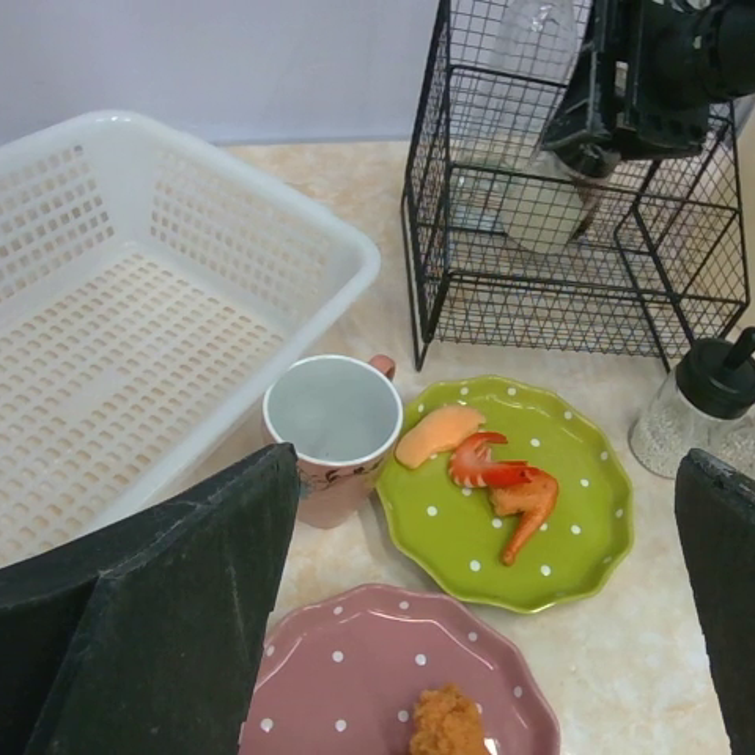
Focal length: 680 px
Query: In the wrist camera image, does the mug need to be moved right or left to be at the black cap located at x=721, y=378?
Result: right
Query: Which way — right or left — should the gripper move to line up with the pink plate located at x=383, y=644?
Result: left
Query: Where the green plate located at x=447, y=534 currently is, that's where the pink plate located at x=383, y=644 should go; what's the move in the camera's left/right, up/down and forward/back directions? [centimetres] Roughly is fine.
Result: 4 cm right / 5 cm up / 6 cm forward
